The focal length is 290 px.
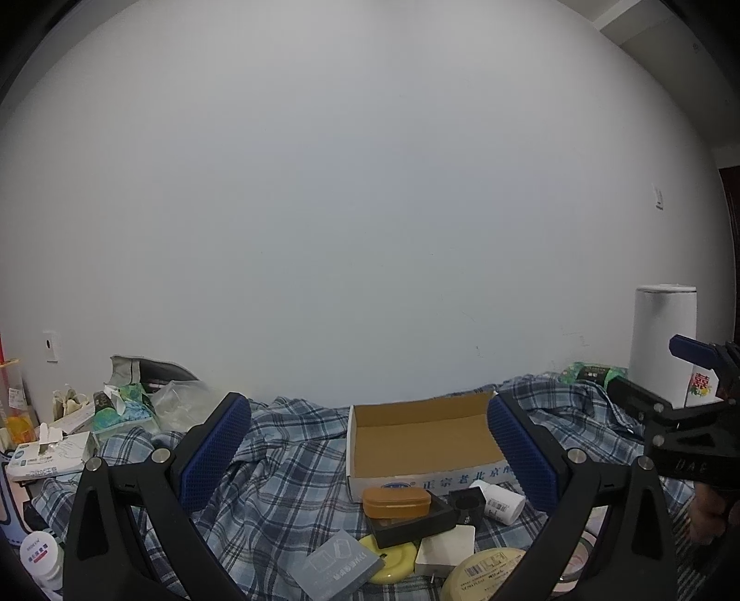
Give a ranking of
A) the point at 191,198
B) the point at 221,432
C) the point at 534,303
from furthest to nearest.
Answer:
1. the point at 534,303
2. the point at 191,198
3. the point at 221,432

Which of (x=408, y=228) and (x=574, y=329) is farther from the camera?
(x=574, y=329)

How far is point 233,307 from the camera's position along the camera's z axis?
0.48 metres

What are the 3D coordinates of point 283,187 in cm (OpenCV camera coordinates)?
(-15.5, -22.4, 46.1)

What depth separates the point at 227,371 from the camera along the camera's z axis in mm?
486

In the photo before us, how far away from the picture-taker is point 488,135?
48.7 cm

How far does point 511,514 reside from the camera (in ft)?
0.60

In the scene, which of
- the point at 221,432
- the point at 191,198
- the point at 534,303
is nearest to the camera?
the point at 221,432

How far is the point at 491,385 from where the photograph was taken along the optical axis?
54.0cm

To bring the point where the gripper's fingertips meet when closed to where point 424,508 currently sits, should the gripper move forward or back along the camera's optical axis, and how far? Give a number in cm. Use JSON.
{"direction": "forward", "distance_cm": 7.2}

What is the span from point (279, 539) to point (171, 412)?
276mm

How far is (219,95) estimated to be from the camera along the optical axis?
410 mm

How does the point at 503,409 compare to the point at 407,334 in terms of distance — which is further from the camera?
the point at 407,334

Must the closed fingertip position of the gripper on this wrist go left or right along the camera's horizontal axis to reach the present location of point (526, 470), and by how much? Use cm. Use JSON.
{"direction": "right", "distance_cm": 5.0}

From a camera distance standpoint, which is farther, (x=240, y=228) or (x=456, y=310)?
(x=456, y=310)

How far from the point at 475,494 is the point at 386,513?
81mm

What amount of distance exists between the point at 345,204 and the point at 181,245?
32.6 centimetres

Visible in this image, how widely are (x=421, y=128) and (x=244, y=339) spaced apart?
528 millimetres

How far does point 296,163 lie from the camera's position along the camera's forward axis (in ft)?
1.50

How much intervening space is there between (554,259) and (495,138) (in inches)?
11.84

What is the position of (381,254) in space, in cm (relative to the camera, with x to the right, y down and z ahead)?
(2.1, -10.2, 49.8)

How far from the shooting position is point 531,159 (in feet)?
1.66

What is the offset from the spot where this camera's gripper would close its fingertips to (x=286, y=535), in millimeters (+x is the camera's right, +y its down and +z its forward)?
(-81, 183, 74)

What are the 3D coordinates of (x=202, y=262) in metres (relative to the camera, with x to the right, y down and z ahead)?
(-0.311, -0.093, 0.459)

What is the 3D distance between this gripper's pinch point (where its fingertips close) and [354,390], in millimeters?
403

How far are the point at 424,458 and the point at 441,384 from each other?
0.727 ft

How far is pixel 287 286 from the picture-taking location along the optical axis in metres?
0.48
